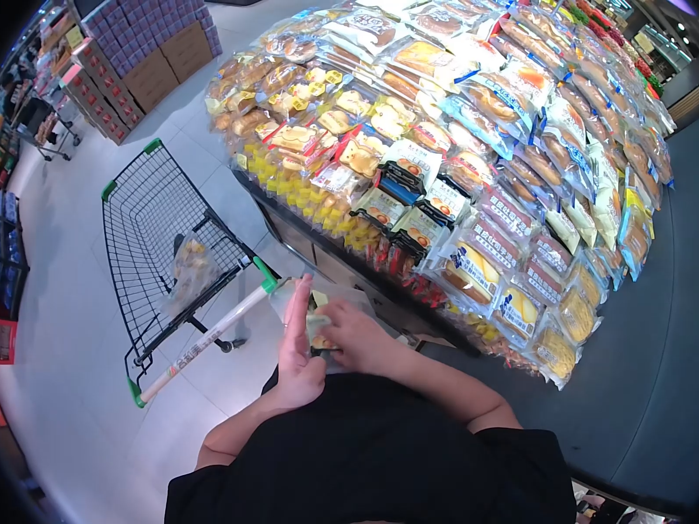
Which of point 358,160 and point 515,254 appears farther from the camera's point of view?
point 358,160

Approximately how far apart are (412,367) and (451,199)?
316 millimetres

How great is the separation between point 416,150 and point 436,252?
19.4 centimetres

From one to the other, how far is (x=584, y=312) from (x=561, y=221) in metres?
0.204

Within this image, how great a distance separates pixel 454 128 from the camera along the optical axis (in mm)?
467

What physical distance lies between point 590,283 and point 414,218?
435mm

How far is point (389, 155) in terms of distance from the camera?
0.456 m

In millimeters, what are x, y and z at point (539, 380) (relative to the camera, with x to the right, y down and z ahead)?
(460, 296, 487)

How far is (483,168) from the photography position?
0.419 metres

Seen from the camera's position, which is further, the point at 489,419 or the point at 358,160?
the point at 358,160

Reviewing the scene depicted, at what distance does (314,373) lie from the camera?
0.961ft

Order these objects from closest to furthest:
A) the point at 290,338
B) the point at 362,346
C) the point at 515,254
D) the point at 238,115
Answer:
1. the point at 290,338
2. the point at 362,346
3. the point at 515,254
4. the point at 238,115

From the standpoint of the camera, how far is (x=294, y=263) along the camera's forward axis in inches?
56.92

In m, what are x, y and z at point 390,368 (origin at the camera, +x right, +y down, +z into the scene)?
(0.056, 0.149, 0.351)

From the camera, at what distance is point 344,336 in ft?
1.201

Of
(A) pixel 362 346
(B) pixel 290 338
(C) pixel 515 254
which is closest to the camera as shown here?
(B) pixel 290 338

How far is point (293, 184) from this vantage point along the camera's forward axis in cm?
51.8

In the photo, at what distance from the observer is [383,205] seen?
501mm

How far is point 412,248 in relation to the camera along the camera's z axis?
49.8 centimetres

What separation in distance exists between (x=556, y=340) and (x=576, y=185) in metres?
0.311

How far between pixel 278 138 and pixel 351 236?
25.3 cm

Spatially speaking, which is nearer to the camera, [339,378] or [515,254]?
[515,254]

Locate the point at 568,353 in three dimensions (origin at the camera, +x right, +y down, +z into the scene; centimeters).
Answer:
(45.9, 19.8, 40.0)
